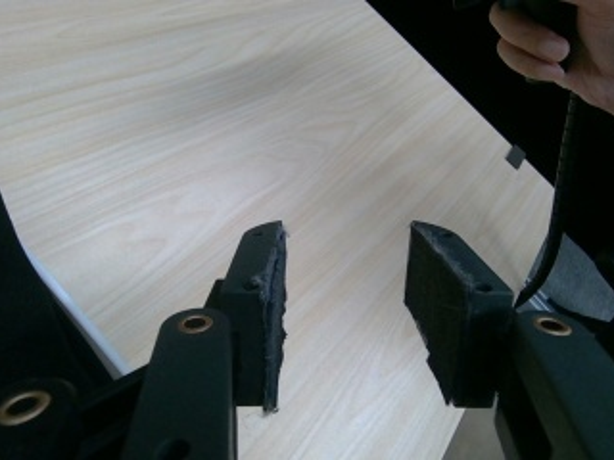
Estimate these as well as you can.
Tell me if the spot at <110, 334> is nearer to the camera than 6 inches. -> no
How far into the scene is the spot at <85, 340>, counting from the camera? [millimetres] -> 144
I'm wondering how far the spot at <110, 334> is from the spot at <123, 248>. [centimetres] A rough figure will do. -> 6
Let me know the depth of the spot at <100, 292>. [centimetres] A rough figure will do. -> 24
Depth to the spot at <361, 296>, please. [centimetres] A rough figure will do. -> 32
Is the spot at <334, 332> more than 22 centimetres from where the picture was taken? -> yes
